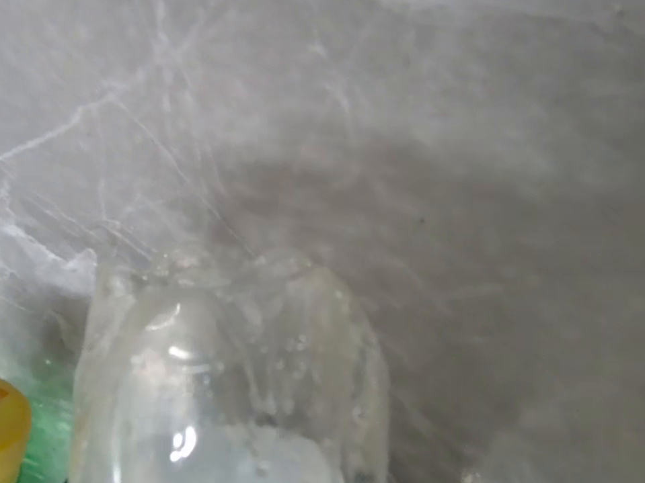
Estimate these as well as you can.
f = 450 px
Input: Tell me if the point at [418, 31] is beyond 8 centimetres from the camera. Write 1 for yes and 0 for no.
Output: 1
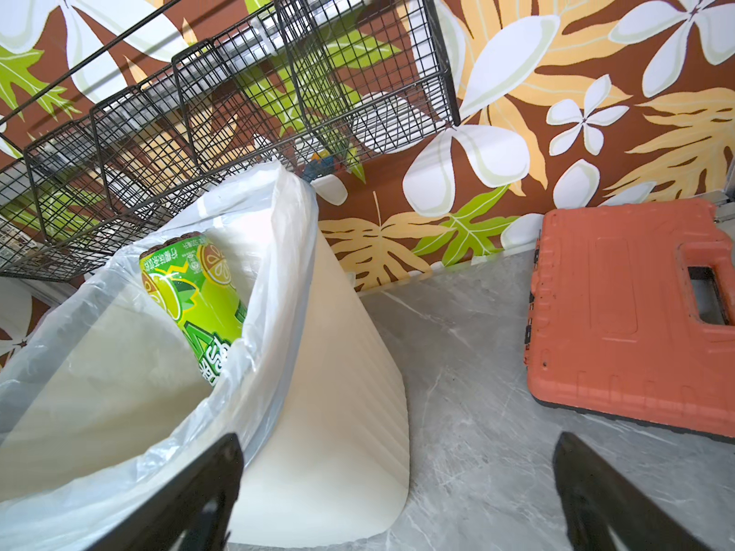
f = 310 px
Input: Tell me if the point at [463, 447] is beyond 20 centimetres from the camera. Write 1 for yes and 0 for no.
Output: 1
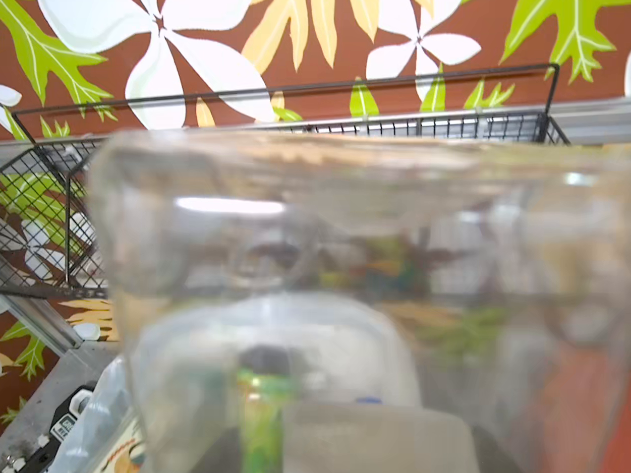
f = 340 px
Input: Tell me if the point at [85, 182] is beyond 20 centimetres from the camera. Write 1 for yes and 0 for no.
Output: 1
